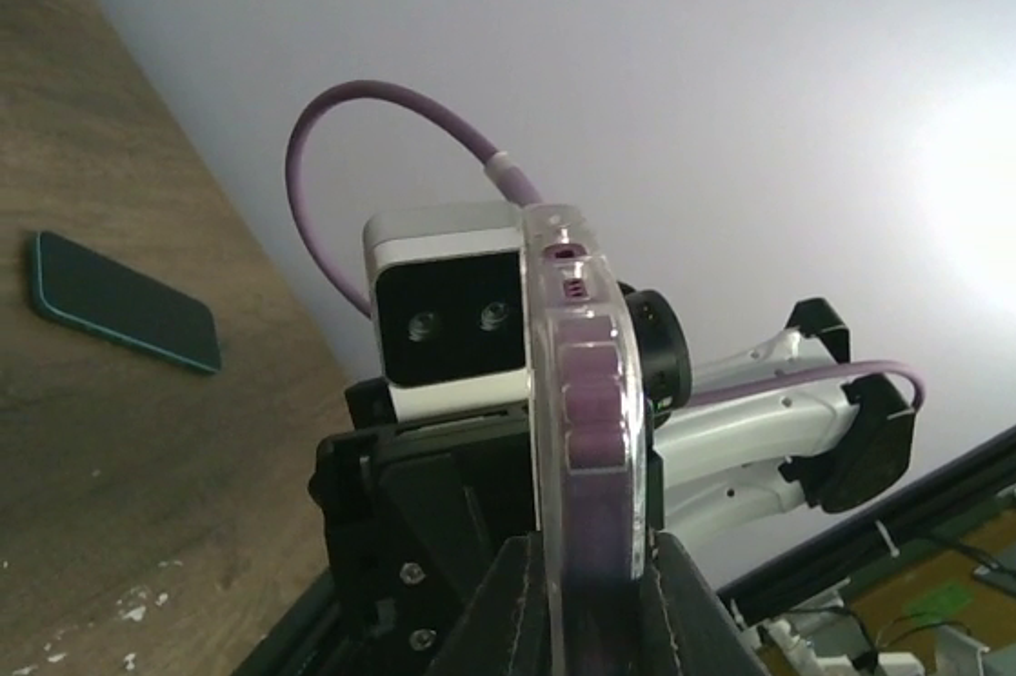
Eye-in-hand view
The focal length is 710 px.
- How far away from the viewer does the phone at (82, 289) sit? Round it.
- Approx. 48 centimetres.
